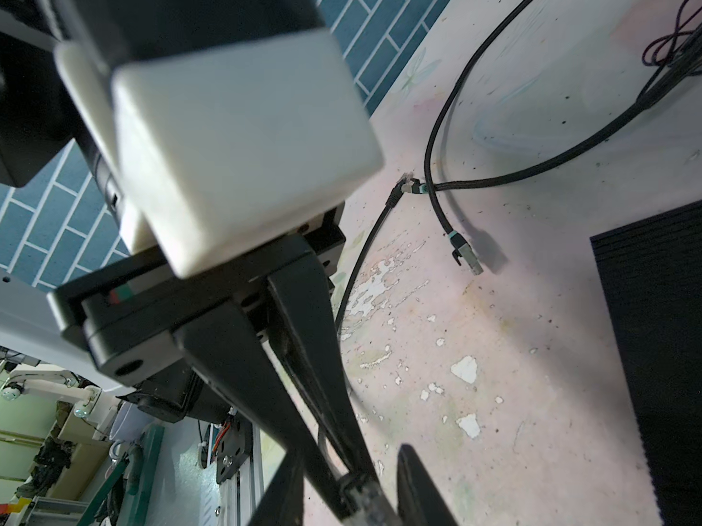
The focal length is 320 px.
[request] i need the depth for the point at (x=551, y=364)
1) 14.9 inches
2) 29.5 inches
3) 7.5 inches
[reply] 3)
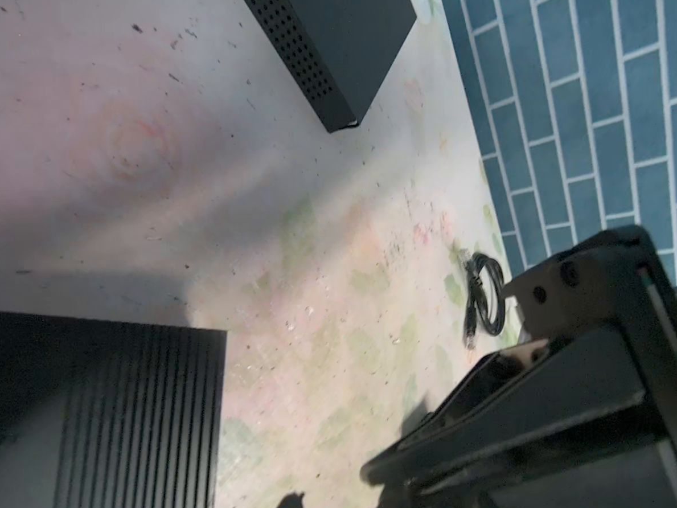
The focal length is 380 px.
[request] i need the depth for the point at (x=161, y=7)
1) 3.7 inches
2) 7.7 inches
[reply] 2)
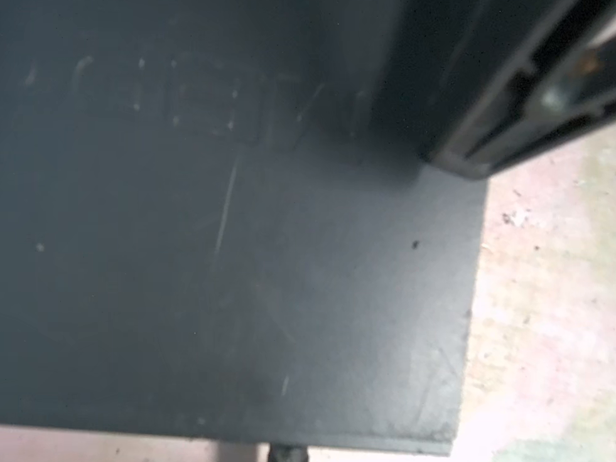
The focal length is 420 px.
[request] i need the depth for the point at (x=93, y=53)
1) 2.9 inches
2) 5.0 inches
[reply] 1)
